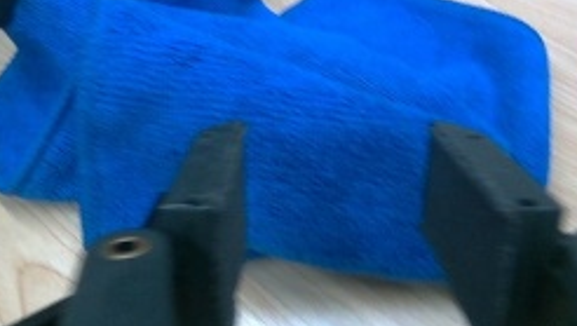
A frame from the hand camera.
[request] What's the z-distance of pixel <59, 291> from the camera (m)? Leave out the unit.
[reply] 0.162
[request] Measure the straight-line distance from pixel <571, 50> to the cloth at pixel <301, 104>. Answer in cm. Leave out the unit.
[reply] 14.5
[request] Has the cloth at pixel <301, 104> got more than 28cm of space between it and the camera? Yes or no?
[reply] No.
